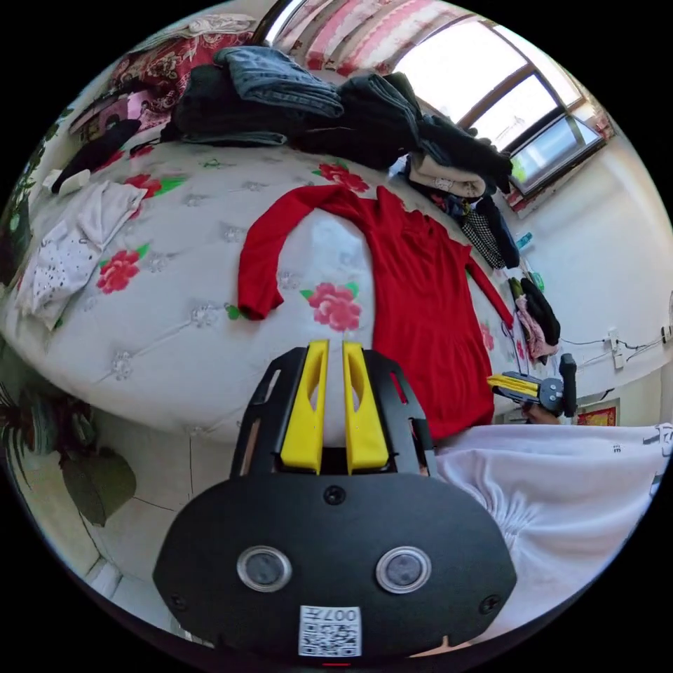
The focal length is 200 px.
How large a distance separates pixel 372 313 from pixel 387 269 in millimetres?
108

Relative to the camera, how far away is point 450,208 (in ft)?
2.184

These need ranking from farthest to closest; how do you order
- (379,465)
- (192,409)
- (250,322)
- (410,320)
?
(410,320), (250,322), (192,409), (379,465)

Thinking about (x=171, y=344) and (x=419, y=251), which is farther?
(x=419, y=251)

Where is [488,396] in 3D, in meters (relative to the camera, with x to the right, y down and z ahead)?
(0.358, 0.131, 0.379)

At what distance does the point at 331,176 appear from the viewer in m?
0.438

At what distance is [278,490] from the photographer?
0.150ft

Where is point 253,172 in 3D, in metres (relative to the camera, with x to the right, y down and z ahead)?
(-0.199, -0.393, 0.333)

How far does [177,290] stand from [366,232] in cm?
37.7

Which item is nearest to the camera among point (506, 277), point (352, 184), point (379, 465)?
point (379, 465)

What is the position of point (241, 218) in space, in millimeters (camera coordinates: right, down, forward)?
(-173, -219, 287)

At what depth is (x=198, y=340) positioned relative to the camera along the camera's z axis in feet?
0.683

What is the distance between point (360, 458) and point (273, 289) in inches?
9.31

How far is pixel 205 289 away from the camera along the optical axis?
0.755 feet

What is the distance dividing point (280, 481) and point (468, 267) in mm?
741

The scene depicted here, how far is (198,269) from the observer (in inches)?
9.19

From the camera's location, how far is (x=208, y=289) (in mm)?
233

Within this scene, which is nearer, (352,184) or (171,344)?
(171,344)

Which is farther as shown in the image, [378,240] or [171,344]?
[378,240]

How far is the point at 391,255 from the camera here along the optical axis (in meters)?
0.395

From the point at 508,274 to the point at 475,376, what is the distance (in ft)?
3.141

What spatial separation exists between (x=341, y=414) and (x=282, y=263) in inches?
9.57

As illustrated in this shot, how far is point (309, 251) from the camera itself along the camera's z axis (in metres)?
0.321
